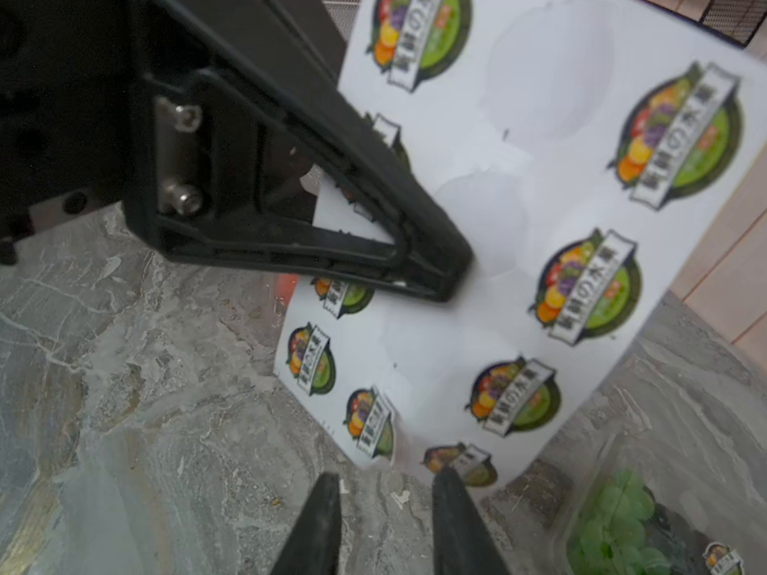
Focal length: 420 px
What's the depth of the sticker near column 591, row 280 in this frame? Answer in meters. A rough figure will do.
Roughly 0.09 meters.

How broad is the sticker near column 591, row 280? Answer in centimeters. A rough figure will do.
About 2 centimeters, judging by the image.

